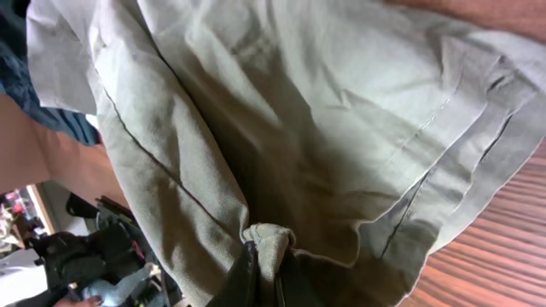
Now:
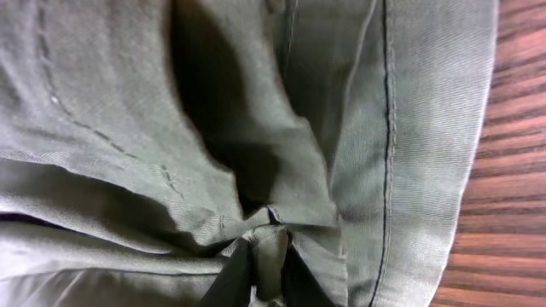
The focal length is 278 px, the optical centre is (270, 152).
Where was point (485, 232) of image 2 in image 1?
[494, 221]
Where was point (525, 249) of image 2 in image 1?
[506, 233]
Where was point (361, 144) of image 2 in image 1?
[466, 169]
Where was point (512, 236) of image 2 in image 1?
[504, 226]
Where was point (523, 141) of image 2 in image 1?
[527, 191]
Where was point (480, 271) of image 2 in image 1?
[483, 239]
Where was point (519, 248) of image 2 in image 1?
[504, 232]
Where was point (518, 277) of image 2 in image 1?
[497, 245]
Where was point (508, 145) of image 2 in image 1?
[521, 190]
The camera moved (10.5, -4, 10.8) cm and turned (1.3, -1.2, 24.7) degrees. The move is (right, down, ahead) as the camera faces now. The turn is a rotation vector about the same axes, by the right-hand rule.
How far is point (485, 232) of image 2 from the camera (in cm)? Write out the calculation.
In image 1: (494, 221)
Lens distortion: small
With the camera's turn undone = (494, 221) rotated by (-1.3, 1.2, -24.7) degrees = (514, 125)
Shift in y = 125 - 232 = -107 px
Pixels from centre = 125 - 152 = -27 px
Depth = (focal length * move down - pixels from centre * move ahead) / shift = (278 * (-4) - (-27) * 10.8) / (-107) = (-1112 - (-291.6)) / (-107) = -820.4 / (-107) = 7.7 cm
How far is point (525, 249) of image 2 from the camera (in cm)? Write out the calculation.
In image 1: (506, 233)
Lens distortion: small
With the camera's turn undone = (506, 233) rotated by (-1.3, 1.2, -24.7) degrees = (531, 131)
Shift in y = 131 - 249 = -118 px
Pixels from centre = 131 - 152 = -21 px
Depth = (focal length * move down - pixels from centre * move ahead) / shift = (278 * (-4) - (-21) * 10.8) / (-118) = (-1112 - (-226.8)) / (-118) = -885.2 / (-118) = 7.5 cm
